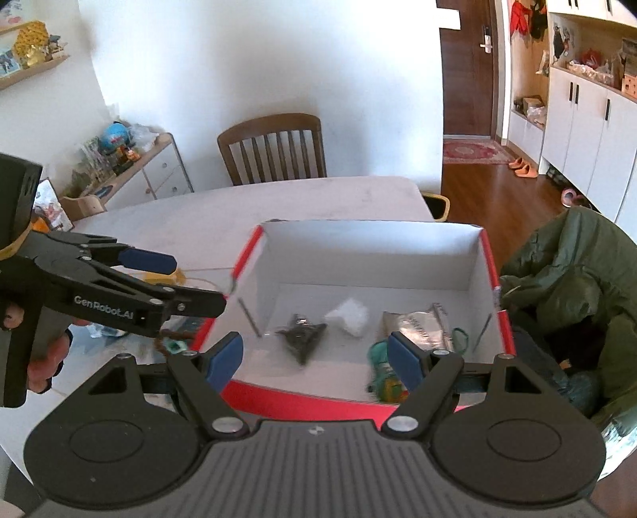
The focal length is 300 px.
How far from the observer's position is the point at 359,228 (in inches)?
13.69

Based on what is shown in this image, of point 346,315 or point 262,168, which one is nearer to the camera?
point 346,315

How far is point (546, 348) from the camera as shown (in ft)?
1.62

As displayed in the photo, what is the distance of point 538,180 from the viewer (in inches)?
73.41

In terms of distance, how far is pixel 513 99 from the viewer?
6.623 ft

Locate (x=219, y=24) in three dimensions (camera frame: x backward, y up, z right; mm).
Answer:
(-894, 1010, -404)

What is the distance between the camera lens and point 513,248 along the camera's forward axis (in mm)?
1426

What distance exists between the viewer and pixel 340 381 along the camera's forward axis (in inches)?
12.26

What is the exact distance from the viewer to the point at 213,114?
1193mm

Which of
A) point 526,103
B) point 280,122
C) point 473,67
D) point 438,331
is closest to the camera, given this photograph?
point 438,331

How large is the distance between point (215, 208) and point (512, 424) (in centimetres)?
68.6

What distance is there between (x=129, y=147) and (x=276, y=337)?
126.8 centimetres

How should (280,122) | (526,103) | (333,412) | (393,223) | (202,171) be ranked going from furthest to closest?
(526,103) > (202,171) > (280,122) > (393,223) > (333,412)

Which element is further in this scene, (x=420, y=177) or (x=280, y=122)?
(x=420, y=177)

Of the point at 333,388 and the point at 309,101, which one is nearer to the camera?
the point at 333,388

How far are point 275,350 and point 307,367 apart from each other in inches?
1.89

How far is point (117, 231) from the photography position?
68.4cm

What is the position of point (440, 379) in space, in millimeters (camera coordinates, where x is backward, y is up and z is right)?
(-73, -31, 35)

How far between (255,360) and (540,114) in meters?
2.75

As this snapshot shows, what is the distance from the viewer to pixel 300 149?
1206mm

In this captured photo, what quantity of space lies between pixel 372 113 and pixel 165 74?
974 millimetres

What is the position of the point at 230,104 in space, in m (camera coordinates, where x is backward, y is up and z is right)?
(-1.161, 0.725, -0.383)

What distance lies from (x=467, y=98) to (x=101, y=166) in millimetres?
3004
